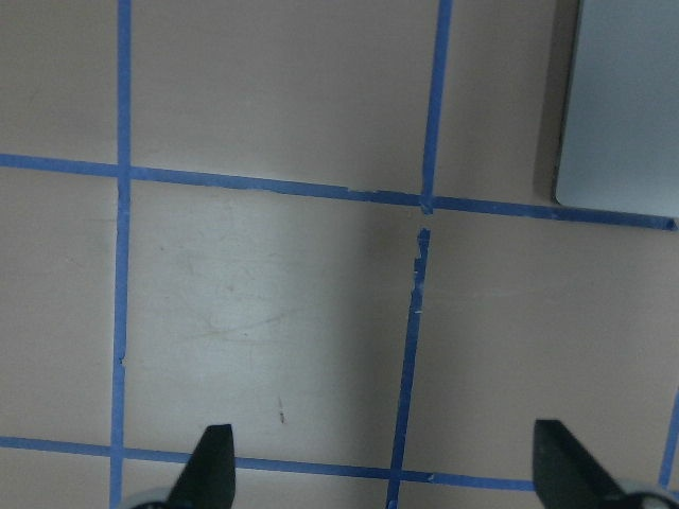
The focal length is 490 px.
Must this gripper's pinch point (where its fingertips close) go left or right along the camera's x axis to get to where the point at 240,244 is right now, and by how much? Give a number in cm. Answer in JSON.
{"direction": "left", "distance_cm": 9.5}

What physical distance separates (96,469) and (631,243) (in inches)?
19.49

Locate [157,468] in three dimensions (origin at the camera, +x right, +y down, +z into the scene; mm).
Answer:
(-162, 186, 430)

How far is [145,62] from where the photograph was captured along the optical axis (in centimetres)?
37.5

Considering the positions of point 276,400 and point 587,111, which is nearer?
point 587,111

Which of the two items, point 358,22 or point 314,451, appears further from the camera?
point 314,451

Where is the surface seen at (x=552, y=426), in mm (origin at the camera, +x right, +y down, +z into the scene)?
(59, 48, 137)

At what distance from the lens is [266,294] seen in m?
0.407

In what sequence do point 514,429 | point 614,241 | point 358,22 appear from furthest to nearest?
point 514,429, point 614,241, point 358,22

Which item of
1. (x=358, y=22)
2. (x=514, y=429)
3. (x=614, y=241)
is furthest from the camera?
(x=514, y=429)

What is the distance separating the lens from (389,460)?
434 millimetres

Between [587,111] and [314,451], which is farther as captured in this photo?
[314,451]

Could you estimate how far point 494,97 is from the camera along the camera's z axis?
385 millimetres

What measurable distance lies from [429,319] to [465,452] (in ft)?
0.415

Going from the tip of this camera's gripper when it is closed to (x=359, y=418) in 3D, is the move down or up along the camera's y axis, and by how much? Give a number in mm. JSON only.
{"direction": "down", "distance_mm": 83}

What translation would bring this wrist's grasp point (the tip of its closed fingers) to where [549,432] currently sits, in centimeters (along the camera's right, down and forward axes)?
(4.5, -0.9, -2.5)

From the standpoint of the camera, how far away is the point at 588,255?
405 mm

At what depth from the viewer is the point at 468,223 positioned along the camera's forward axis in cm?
40.0

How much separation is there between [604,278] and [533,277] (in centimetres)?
5.9

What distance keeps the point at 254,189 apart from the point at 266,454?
0.755ft

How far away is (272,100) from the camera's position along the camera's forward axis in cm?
38.1

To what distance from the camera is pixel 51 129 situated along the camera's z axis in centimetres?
38.1

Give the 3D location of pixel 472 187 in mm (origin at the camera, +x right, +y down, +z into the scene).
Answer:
(105, -56, 396)

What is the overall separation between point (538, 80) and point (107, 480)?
1.619 ft

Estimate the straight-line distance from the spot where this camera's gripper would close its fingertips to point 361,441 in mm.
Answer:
290

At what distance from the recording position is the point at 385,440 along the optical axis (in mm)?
430

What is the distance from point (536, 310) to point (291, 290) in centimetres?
20.6
